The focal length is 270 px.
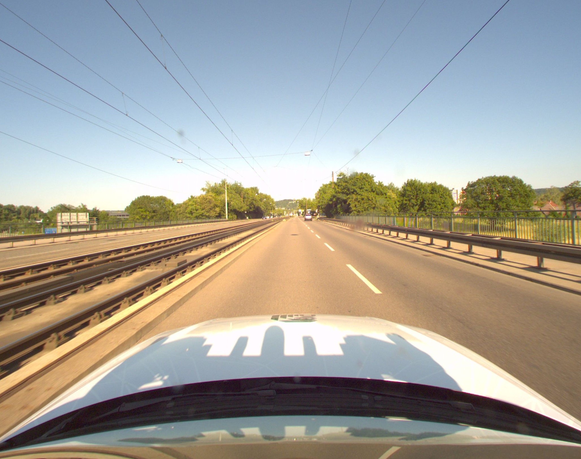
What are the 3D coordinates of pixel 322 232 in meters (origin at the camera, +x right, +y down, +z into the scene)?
(2.47, 0.22, 21.46)

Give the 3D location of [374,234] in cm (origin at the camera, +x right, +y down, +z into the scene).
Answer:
(563, 29, 1845)

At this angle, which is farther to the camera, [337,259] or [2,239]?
[2,239]

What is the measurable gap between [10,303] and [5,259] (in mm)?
9038

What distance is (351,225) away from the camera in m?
29.4

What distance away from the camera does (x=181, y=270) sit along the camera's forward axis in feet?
24.0

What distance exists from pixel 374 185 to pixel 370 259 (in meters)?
51.3

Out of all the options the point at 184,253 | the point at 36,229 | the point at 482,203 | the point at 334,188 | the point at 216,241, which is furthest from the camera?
the point at 482,203

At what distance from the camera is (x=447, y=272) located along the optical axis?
23.1ft

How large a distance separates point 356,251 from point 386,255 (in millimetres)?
1455

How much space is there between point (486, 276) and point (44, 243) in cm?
2382

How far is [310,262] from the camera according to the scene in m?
8.65

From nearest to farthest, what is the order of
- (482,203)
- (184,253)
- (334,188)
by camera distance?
(184,253)
(334,188)
(482,203)

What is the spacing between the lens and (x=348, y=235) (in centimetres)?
1893

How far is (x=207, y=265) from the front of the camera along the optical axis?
768cm

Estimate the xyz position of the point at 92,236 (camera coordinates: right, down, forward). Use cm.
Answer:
(-1670, 54, 2312)

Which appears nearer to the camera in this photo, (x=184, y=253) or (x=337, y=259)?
(x=337, y=259)

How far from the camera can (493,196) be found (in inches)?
2750

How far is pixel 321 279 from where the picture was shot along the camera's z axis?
254 inches

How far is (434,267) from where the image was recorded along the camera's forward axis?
307 inches

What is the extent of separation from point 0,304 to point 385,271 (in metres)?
7.93

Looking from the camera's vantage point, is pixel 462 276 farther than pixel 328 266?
No

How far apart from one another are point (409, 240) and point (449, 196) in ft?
246
